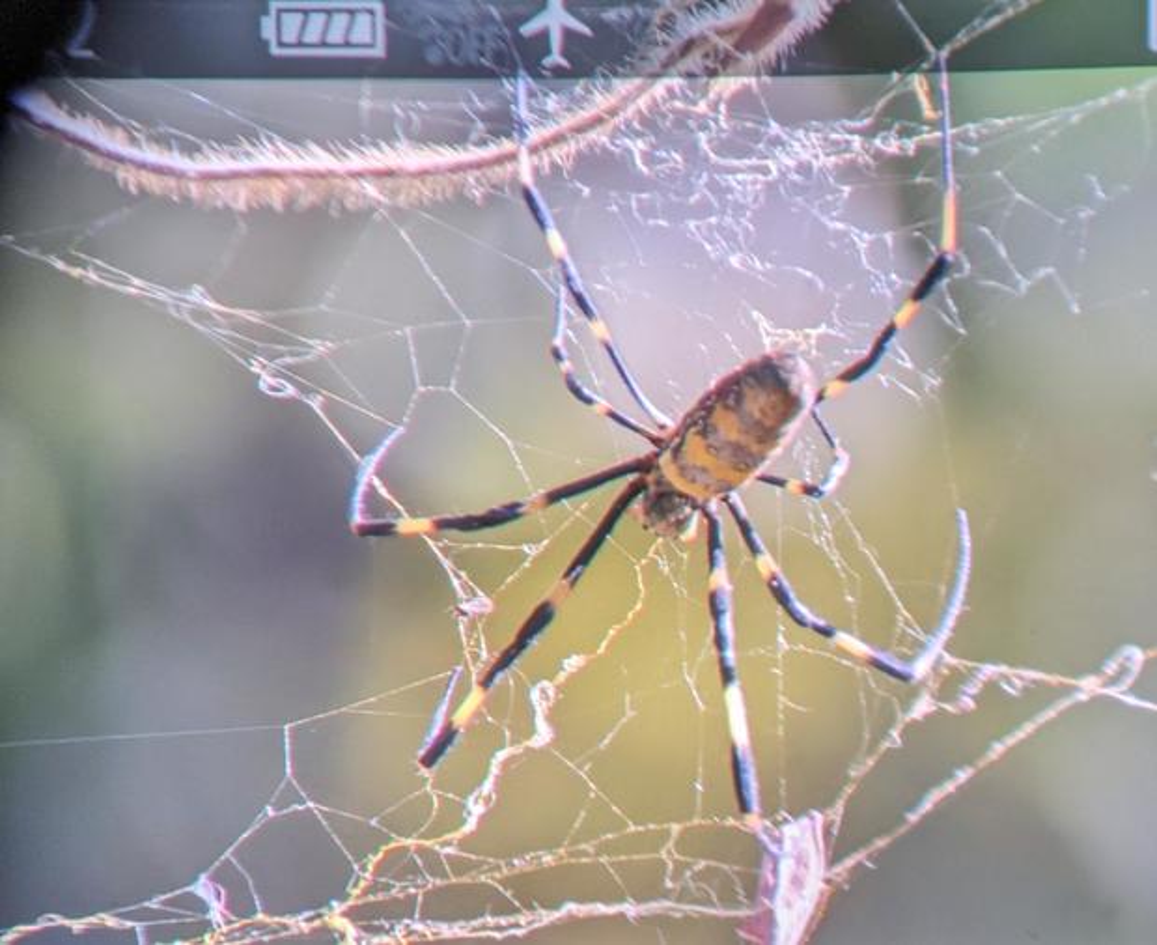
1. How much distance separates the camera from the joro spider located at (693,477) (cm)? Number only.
16.7
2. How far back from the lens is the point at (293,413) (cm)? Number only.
17.3
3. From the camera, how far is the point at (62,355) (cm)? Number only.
17.3
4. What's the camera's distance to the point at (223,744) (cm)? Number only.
17.4
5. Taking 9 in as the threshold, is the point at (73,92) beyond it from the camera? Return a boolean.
False
